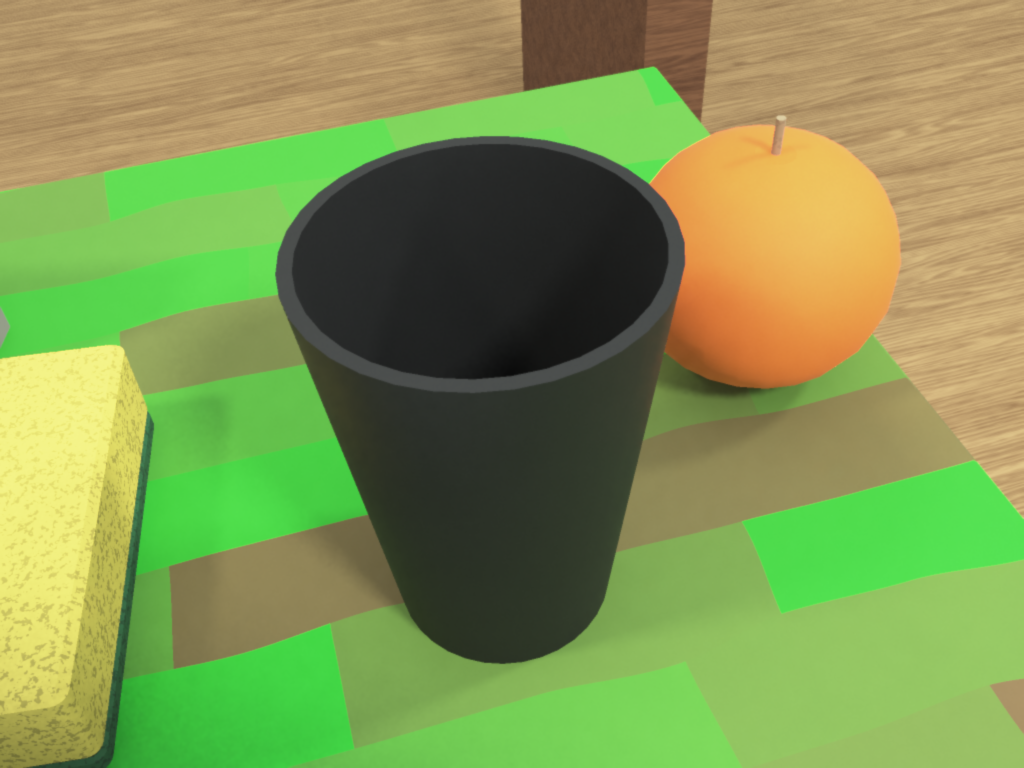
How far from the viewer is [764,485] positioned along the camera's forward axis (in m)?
0.282

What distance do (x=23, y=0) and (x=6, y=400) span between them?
2201mm

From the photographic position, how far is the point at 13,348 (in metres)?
0.332

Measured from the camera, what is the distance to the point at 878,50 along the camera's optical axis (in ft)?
6.127

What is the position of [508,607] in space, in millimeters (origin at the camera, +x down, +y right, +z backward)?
(48, -1, -226)

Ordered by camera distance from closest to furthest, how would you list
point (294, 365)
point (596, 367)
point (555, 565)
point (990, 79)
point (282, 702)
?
point (596, 367)
point (555, 565)
point (282, 702)
point (294, 365)
point (990, 79)

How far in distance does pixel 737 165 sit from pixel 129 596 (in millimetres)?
186

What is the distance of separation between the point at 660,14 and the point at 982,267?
598 mm

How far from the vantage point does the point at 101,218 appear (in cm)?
38.0

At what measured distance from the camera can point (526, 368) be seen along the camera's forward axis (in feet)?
0.831

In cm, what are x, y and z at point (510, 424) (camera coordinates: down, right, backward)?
(0.7, 0.0, -17.5)

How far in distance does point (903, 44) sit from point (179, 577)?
1.902 meters

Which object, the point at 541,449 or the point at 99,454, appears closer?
the point at 541,449

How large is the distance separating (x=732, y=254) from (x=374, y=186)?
9.5 centimetres

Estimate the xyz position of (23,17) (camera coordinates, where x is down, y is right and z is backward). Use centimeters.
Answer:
(-72.0, -96.0, -208.9)

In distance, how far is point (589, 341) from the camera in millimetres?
238

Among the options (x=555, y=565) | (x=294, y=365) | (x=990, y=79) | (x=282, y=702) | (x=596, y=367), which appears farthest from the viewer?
(x=990, y=79)

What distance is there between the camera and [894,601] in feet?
0.839

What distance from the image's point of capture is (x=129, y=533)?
26.8cm

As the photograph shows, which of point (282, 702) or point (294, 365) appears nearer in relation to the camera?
point (282, 702)

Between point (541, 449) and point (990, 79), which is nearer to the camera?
point (541, 449)

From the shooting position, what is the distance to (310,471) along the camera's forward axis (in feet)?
0.958

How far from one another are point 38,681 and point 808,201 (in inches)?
8.04
